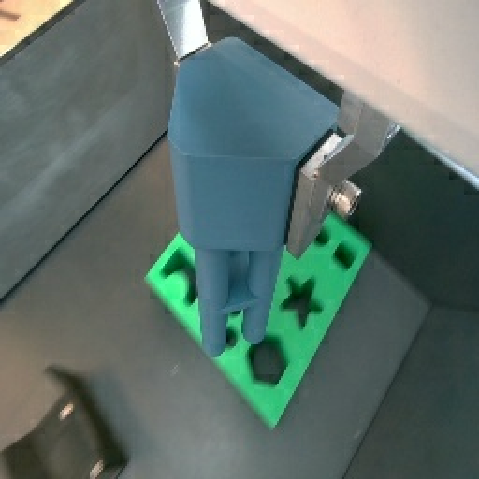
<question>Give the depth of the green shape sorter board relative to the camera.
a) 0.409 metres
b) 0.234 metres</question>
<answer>a) 0.409 metres</answer>
